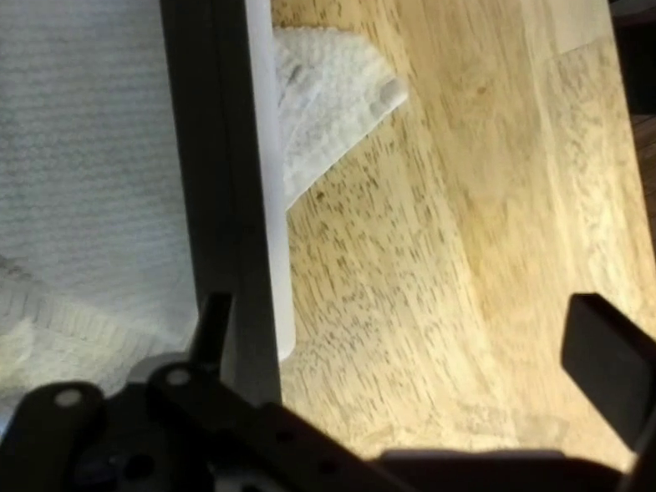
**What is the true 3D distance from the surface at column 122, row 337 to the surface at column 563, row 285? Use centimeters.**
22.6cm.

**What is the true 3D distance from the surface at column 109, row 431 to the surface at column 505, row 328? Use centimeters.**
25.8cm.

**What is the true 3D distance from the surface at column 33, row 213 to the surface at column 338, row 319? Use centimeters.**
14.7cm.

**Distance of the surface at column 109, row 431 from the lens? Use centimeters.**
10.7cm.

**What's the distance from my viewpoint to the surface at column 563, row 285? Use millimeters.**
334mm.

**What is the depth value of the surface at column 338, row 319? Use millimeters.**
301mm.

